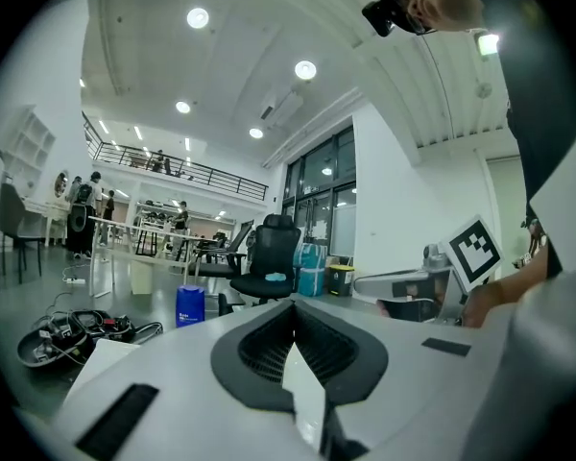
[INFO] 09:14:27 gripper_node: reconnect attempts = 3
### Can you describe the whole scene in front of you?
I'm looking over a pale surface with a dark gripper part in the foreground, in a large white room with round ceiling lights and a railed upper level. There are black office chairs, a white table and a tangle of cables on the floor, and a few people stand in the background. On the right, someone's arm is close by, next to a black-and-white square tag.

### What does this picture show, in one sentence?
It shows a wide-angle view across a light grey surface in a bright, high-ceilinged workspace, with office chairs, tables, cables and people around.

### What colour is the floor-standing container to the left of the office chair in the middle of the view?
Blue

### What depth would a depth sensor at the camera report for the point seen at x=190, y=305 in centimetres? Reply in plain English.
From the viewpoint of this photo, the point seen at x=190, y=305 is 22 centimetres away.

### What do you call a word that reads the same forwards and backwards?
A palindrome

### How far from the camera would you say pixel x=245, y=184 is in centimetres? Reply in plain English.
Pixel x=245, y=184 has a depth from the camera of 585 centimetres.

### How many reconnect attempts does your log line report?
The log line reports 3 reconnect attempts.

